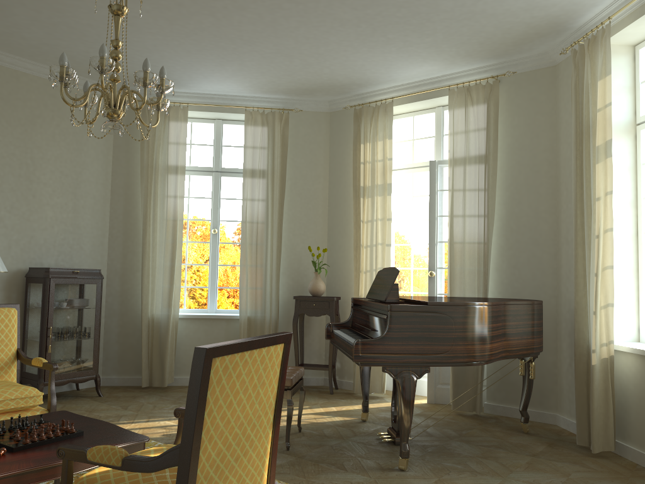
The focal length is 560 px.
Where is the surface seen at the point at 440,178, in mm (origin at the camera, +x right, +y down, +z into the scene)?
(1328, -719, 6282)

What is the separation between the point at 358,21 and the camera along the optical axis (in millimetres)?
4933

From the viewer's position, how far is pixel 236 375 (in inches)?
81.0

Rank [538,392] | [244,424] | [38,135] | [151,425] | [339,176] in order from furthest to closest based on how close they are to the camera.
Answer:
[339,176] > [38,135] > [538,392] > [151,425] > [244,424]

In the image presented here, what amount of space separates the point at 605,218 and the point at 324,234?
139 inches

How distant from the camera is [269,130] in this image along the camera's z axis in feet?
22.8

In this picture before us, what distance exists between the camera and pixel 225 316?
22.5 ft

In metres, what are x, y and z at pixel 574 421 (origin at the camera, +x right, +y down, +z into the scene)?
(2.27, 1.61, 5.03)

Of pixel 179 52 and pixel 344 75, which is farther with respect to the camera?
pixel 344 75

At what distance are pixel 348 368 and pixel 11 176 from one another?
434 cm

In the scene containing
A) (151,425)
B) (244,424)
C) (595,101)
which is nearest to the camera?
(244,424)

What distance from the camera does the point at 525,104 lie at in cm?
570

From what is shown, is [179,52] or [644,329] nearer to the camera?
[644,329]

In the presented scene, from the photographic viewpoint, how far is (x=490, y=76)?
5.92m

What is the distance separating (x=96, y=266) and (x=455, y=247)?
417 cm

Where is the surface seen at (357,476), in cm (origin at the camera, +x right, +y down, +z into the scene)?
(24, 158, 378)

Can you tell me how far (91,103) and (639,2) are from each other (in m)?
4.09

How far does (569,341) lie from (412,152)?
2865 millimetres

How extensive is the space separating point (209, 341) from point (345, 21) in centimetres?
404

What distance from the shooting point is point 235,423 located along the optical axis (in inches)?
82.5

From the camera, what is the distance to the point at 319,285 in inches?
262

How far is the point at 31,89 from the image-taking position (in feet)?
20.0
